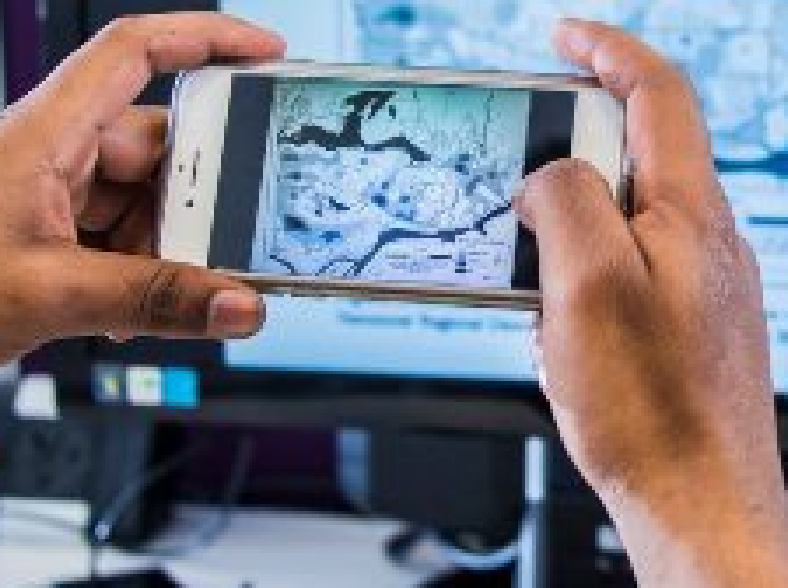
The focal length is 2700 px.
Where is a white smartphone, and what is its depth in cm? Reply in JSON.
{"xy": [372, 176], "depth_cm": 83.2}
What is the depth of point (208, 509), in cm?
112.9
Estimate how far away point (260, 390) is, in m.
0.97
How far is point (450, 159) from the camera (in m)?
0.83
